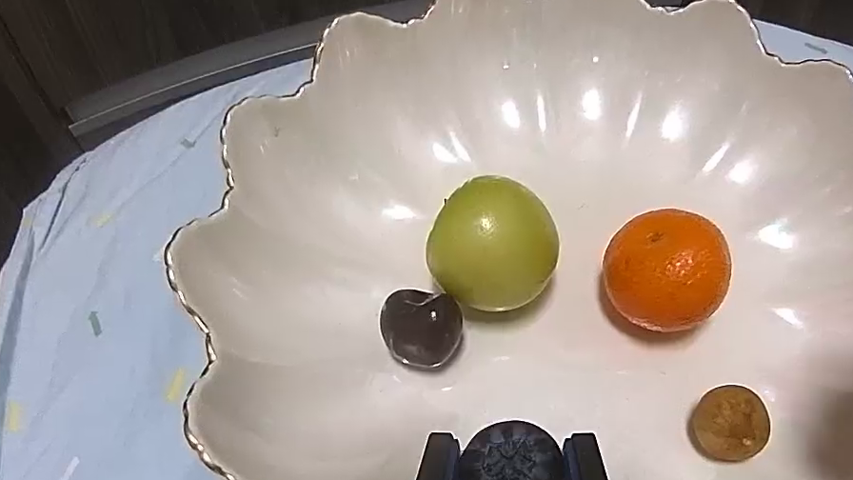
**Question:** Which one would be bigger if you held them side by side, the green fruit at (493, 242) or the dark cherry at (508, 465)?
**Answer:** the green fruit

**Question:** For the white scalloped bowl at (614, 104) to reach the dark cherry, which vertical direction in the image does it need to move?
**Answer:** down

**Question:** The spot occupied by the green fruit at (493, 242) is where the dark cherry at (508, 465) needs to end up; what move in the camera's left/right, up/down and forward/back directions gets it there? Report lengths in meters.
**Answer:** 0.005 m left, 0.054 m up, 0.080 m forward

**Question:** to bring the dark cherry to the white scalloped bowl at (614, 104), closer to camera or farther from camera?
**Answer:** farther

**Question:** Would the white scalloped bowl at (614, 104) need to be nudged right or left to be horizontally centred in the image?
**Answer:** left

